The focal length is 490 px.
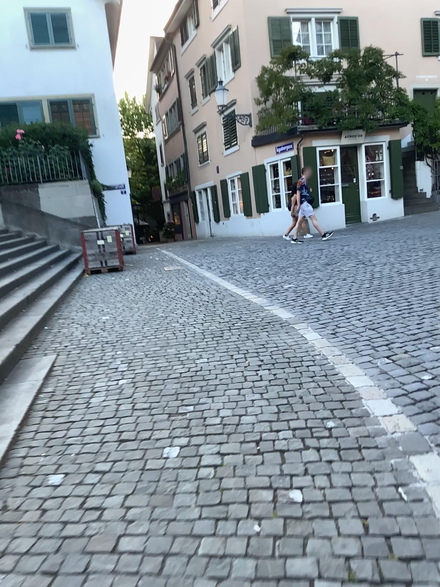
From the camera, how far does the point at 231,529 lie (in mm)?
1934

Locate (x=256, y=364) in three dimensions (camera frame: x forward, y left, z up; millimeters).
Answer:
(3840, -298, -613)

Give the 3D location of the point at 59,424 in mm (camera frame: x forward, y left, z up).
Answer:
(3018, 992, -853)

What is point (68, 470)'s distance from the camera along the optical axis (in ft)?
8.13

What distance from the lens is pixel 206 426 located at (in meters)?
2.84

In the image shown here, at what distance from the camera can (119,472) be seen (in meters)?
2.42

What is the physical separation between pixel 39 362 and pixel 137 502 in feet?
8.11

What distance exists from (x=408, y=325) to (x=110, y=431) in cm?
281

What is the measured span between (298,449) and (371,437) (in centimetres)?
40

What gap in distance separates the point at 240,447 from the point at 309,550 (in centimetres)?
82

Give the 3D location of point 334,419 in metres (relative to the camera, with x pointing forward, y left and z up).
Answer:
(2.79, -0.66, -0.76)

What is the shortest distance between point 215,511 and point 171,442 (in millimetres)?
679

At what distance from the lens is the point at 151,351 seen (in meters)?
4.43

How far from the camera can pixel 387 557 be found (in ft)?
5.66

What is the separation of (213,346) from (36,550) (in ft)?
8.67

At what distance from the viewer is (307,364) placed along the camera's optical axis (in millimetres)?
3746

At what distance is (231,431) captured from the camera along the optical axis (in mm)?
2758

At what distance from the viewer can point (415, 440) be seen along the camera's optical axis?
2492mm
